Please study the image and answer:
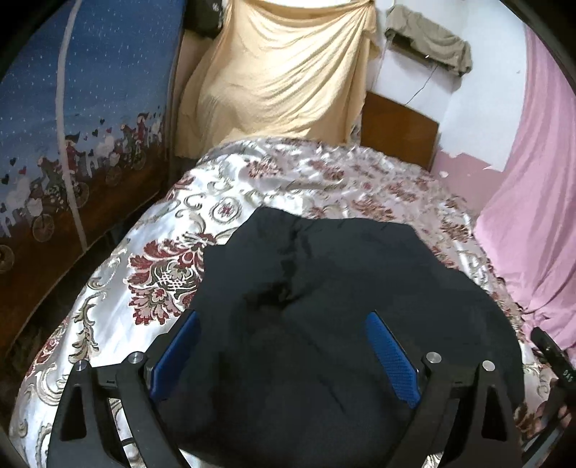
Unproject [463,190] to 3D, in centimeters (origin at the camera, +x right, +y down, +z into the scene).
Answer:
(124.9, -41.8, 113.8)

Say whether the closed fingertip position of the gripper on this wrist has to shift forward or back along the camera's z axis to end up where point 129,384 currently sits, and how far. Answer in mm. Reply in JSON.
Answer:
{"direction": "back", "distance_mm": 79}

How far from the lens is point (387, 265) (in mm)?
230

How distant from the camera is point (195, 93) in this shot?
966 millimetres

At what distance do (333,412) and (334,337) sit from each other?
0.210 feet

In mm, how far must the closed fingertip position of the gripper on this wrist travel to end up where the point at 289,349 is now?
54

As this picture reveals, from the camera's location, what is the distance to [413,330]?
169mm

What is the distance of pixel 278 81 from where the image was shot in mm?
1045

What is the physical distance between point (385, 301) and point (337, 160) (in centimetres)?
101.7

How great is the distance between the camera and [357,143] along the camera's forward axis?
1.496m

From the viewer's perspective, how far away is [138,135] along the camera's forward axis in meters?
0.696

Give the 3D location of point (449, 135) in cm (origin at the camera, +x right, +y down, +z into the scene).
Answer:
(136.9, -95.4, 127.5)

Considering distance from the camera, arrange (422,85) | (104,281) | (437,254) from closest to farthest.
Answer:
(104,281) < (437,254) < (422,85)

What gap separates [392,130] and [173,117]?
159.0 cm

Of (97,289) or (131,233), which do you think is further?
(131,233)

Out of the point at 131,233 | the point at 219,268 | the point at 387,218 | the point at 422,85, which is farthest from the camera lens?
the point at 422,85

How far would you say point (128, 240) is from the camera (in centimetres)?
29.6

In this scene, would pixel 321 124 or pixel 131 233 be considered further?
pixel 321 124

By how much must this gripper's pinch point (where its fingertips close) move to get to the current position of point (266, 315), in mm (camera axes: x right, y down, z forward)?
(-14, 17, 40)

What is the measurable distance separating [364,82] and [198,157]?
1.324 meters

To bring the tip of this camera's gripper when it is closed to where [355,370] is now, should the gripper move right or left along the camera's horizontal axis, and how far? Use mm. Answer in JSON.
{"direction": "right", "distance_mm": 56}

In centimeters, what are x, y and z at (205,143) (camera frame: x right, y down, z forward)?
(-46.2, -62.4, 112.1)

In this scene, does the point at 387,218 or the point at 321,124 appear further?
the point at 321,124

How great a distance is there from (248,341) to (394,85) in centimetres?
201.2

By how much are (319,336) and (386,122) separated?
5.942ft

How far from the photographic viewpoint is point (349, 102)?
4.347 feet

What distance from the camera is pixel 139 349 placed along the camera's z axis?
163 mm
